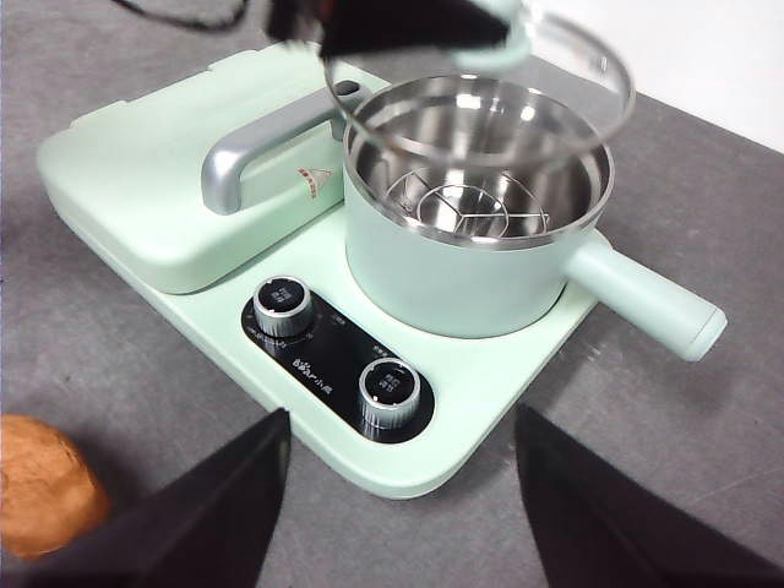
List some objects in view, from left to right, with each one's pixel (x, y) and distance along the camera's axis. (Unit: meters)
mint green electric cooker: [397, 309]; 0.340 m
mint green saucepan: [452, 250]; 0.284 m

